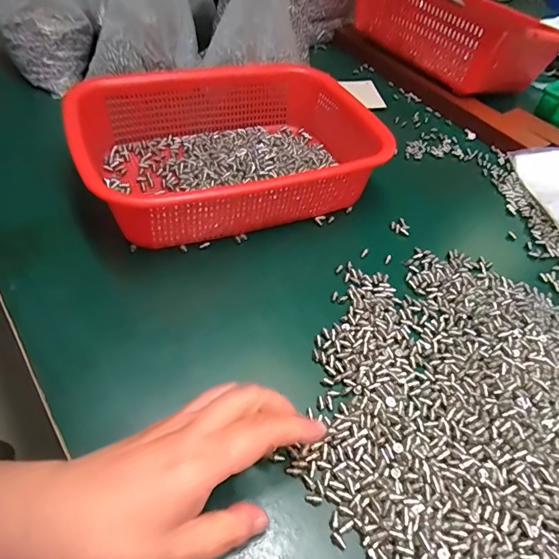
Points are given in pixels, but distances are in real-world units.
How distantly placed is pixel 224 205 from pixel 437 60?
43.7 cm

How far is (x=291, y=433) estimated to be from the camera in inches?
8.93

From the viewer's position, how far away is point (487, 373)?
0.32 meters

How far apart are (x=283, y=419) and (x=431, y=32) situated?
599mm

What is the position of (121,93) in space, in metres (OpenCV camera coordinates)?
(-0.163, -0.191, 0.437)

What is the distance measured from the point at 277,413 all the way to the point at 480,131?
0.52 metres

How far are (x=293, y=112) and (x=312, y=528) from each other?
44.7 centimetres

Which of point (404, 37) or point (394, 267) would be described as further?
point (404, 37)

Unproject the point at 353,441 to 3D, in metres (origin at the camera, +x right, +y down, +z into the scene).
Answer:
(0.049, 0.107, 0.280)

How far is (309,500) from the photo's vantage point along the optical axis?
25.9cm

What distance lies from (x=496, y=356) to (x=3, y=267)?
40.1 cm

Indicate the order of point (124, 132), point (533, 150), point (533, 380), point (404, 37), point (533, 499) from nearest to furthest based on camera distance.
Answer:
1. point (533, 499)
2. point (533, 380)
3. point (124, 132)
4. point (533, 150)
5. point (404, 37)

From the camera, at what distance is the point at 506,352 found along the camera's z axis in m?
0.33

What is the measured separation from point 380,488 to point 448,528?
0.04 m

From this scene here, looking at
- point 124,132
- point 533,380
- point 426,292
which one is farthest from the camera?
point 124,132

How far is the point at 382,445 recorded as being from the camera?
28.3 centimetres

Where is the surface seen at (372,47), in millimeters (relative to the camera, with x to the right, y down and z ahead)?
(148, -368, 676)

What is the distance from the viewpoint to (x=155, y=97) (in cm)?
45.1

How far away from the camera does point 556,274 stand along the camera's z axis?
41.4cm

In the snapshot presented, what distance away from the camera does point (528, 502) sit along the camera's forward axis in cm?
25.9

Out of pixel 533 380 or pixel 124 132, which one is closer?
pixel 533 380

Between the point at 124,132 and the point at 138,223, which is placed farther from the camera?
the point at 124,132

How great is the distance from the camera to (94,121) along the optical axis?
424mm
